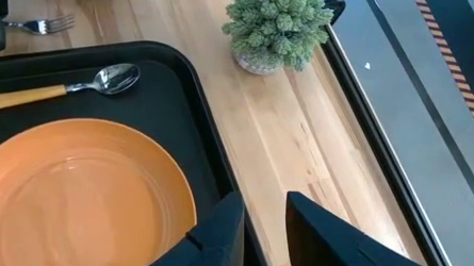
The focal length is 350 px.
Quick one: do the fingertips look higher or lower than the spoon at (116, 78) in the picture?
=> lower
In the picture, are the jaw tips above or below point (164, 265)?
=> above
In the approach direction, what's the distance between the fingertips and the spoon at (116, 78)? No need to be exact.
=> about 381 millimeters
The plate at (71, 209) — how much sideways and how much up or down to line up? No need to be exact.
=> 201 millimeters to the left and 152 millimeters down
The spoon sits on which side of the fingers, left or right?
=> left
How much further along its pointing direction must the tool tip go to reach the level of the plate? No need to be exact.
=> about 251 millimeters
